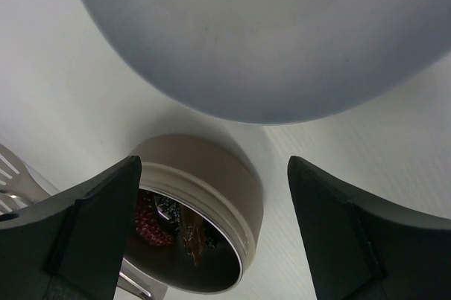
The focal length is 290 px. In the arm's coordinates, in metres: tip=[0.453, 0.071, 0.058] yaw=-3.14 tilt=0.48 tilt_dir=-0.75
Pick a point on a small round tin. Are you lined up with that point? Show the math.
Small round tin: at (207, 166)
Spot straight below the gripper: (239, 119)
Error right in the picture ≈ -0.013 m
Error up in the picture ≈ -0.023 m
Picture right, in the arm's axes = (cos(yaw), sin(yaw)) = (cos(-3.14), sin(-3.14)) = (-1.000, -0.002)
Picture up, in the arm's axes = (-sin(yaw), cos(yaw)) = (0.002, -1.000)
Move = error right × picture right + error up × picture up = -0.013 × (-1.000, -0.002) + (-0.023) × (0.002, -1.000) = (0.013, 0.023) m
New position = tip + move = (0.453, 0.071) + (0.013, 0.023) = (0.466, 0.094) m
Distance to move = √(0.013² + 0.023²) = 0.026 m
Lined up (within 0.02 m)? 0.026 ≥ 0.02, so no
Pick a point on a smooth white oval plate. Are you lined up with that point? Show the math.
Smooth white oval plate: at (273, 33)
Spot straight below the gripper: (239, 119)
Error right in the picture ≈ 0.018 m
Error up in the picture ≈ 0.059 m
Picture right, in the arm's axes = (cos(yaw), sin(yaw)) = (cos(-3.14), sin(-3.14)) = (-1.000, -0.002)
Picture up, in the arm's axes = (-sin(yaw), cos(yaw)) = (0.002, -1.000)
Move = error right × picture right + error up × picture up = 0.018 × (-1.000, -0.002) + 0.059 × (0.002, -1.000) = (-0.018, -0.059) m
New position = tip + move = (0.453, 0.071) + (-0.018, -0.059) = (0.435, 0.012) m
Distance to move = √((-0.018)² + (-0.059)²) = 0.062 m
Lined up (within 0.02 m)? 0.062 ≥ 0.02, so no
